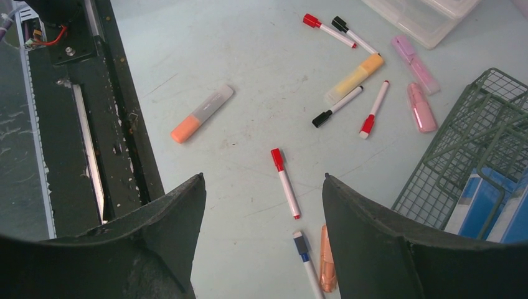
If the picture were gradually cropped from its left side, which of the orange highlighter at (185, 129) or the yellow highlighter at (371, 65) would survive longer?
The yellow highlighter.
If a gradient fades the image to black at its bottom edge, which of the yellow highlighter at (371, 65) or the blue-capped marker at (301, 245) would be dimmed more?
The blue-capped marker.
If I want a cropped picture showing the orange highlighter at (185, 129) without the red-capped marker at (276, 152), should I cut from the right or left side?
Right.
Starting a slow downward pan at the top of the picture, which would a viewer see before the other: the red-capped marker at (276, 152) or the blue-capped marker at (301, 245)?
The red-capped marker.
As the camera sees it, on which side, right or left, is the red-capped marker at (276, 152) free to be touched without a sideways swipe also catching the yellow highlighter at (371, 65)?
Left.
